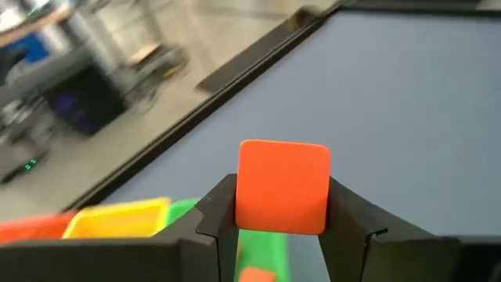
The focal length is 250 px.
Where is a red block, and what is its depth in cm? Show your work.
Location: (282, 185)
Edges: (236, 183), (329, 190)
Span in the image = sqrt((329 - 236)^2 + (190 - 183)^2) = 93 px
Actual span ≈ 3.1 cm
Distance = focal length * actual span / span in the image = 250 * 3.1 / 93 = 8.3 cm
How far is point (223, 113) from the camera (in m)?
0.455
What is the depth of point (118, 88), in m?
2.545
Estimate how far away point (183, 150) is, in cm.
41.1
